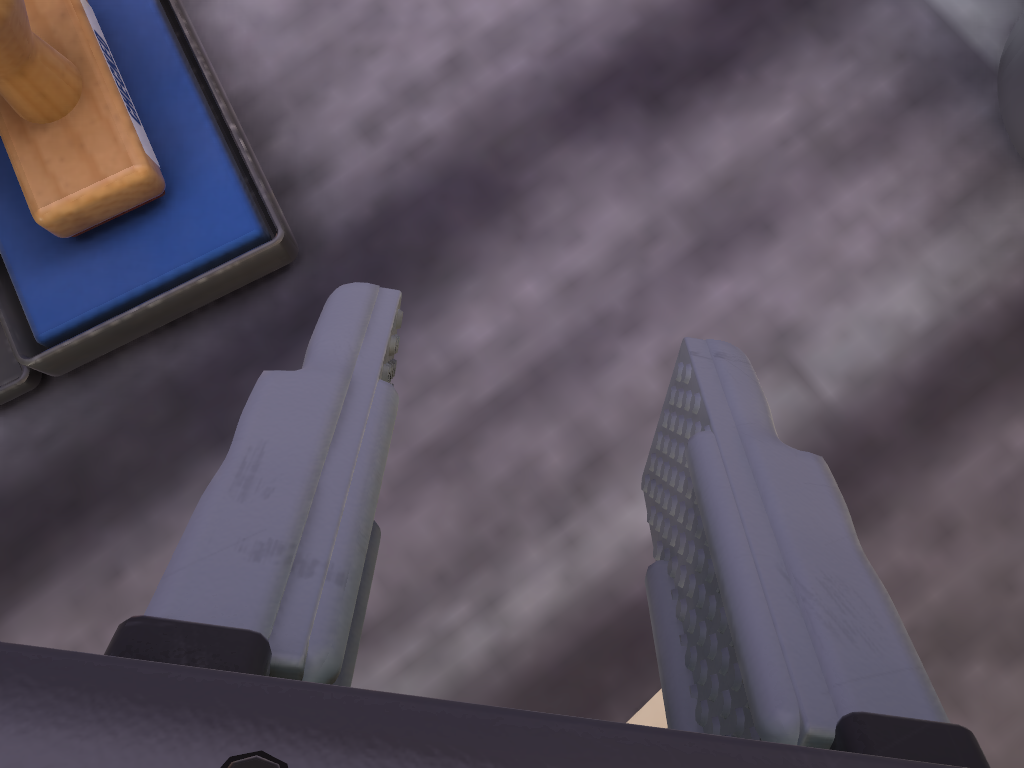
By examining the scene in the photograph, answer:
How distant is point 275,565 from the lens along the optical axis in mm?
88

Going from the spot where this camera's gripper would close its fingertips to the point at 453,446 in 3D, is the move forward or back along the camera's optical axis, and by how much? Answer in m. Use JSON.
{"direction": "forward", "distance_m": 0.087}

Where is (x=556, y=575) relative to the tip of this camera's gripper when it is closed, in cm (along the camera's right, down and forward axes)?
(0.8, 4.5, 8.0)

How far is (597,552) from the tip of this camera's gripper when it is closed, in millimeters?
91

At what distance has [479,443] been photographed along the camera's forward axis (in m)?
0.240

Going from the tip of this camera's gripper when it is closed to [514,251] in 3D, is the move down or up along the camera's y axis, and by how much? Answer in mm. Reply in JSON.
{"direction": "up", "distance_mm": 35}

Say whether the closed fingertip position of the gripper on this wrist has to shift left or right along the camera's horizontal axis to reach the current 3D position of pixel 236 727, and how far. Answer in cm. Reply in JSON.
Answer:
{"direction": "left", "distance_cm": 2.0}

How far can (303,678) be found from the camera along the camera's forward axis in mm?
82

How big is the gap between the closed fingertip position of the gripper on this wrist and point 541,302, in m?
0.096

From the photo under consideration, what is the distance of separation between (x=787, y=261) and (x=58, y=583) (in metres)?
0.199

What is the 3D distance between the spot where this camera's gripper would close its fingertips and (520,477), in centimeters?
8.8

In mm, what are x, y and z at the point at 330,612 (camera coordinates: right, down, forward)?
(-16, 20, 86)

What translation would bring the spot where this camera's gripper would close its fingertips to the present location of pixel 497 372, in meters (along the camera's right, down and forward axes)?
(-0.006, -0.004, 0.090)

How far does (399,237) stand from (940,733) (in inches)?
7.65

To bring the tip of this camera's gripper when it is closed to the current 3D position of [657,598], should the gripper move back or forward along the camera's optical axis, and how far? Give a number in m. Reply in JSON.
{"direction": "back", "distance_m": 0.023}

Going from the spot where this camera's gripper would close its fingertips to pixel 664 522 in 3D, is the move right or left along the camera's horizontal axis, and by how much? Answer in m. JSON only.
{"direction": "right", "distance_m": 0.019}

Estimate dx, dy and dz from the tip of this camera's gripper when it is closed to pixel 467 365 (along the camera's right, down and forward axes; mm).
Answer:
(-14, -6, 91)

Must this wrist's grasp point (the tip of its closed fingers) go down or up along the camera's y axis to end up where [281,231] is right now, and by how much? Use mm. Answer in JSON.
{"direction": "up", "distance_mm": 38}

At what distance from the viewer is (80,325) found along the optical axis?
0.239 meters

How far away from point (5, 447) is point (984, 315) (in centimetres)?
24.9
